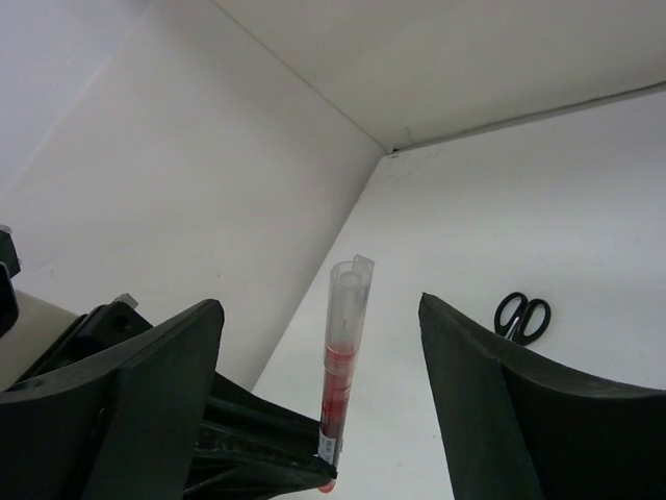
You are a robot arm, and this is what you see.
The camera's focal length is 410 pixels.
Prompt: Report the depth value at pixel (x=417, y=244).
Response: Roughly 683mm.

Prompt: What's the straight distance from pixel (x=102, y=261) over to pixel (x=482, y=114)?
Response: Best guess: 728mm.

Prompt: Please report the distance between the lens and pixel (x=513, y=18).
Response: Depth: 534mm.

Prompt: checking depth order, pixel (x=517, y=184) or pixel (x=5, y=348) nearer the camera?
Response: Pixel (x=5, y=348) is in front.

